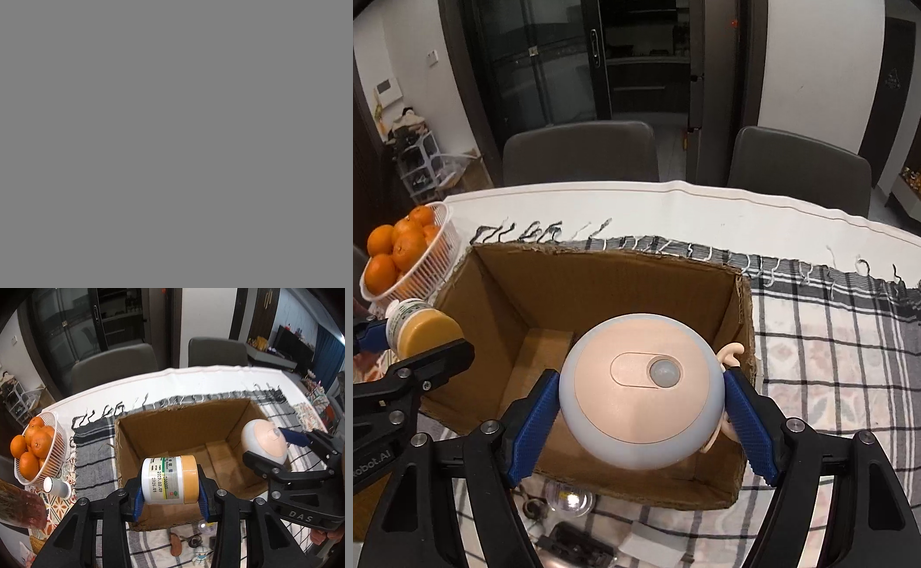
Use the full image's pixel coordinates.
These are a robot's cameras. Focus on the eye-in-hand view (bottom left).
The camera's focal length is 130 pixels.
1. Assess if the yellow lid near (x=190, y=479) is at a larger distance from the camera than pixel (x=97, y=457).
no
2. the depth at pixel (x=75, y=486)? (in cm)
approx. 25.1 cm
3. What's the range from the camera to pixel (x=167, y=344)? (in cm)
approx. 126.8 cm
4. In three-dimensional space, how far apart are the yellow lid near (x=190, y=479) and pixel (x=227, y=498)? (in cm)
approx. 2.9 cm
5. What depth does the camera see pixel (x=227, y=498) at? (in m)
approx. 0.070 m
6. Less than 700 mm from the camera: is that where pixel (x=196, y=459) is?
yes
